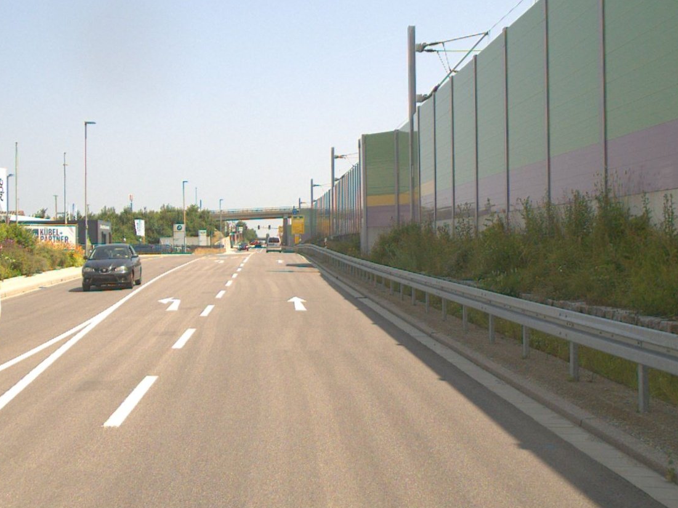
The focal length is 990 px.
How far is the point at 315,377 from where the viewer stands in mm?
11356

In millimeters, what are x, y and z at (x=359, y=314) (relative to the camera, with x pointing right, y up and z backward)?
(435, -1219, -21036)

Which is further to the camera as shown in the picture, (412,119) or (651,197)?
(412,119)

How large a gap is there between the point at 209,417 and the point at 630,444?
3.53 meters

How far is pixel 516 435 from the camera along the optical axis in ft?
26.9

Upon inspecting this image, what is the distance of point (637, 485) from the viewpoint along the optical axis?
6.51 metres

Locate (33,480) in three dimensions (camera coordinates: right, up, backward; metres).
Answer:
(-1.99, -1.41, -6.42)

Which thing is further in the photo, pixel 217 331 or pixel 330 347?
pixel 217 331

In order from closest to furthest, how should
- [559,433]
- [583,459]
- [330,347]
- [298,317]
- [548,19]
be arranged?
[583,459] → [559,433] → [330,347] → [298,317] → [548,19]

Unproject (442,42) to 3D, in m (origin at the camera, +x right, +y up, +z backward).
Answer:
(4.54, 8.91, -43.94)

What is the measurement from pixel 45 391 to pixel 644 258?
29.6 ft

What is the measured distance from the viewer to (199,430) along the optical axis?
8183 millimetres

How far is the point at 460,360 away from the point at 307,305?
10.5 metres

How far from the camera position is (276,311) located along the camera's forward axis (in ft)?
70.2

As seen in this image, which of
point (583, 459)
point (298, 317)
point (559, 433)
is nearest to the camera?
point (583, 459)

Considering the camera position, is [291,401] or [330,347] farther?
[330,347]

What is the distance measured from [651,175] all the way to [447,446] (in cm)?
1011

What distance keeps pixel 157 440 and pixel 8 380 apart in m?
4.37

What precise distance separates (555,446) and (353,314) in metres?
13.3

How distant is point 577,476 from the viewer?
6.68m

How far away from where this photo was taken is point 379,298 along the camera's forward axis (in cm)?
2534

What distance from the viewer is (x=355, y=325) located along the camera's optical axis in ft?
60.3

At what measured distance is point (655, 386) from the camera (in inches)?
404
